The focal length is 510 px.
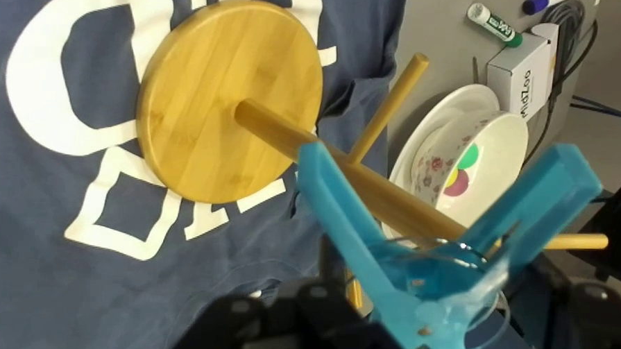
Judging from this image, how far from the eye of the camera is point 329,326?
10.5 cm

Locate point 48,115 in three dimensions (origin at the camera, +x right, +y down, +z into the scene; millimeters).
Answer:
(-157, -35, 312)

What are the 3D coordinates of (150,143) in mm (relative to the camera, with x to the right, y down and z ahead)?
(-108, -21, 351)

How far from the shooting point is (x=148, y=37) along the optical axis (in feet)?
1.079

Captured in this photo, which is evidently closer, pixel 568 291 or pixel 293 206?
pixel 568 291

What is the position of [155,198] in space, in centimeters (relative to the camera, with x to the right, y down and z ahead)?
(-11.9, 1.9, 39.5)

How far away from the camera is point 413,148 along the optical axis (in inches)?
22.93

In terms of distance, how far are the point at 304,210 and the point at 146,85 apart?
237mm

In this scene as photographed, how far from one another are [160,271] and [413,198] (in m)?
0.243

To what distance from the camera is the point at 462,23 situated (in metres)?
0.573

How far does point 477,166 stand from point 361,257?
1.786ft

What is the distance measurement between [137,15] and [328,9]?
0.542 feet

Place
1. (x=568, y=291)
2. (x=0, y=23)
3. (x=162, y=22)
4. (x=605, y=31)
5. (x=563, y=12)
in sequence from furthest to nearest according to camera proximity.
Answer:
(x=605, y=31) → (x=563, y=12) → (x=162, y=22) → (x=0, y=23) → (x=568, y=291)

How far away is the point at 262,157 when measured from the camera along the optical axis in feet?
1.395

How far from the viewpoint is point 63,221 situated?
0.354 m

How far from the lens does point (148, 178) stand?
14.97 inches

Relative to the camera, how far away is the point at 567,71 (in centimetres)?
75.2

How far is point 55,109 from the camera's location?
1.025ft

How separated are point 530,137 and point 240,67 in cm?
61.0

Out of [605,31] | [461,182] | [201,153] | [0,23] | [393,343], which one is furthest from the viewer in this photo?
[605,31]

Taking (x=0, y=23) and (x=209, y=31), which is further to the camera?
(x=209, y=31)

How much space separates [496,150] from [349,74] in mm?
272

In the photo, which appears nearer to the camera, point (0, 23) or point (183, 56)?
point (0, 23)
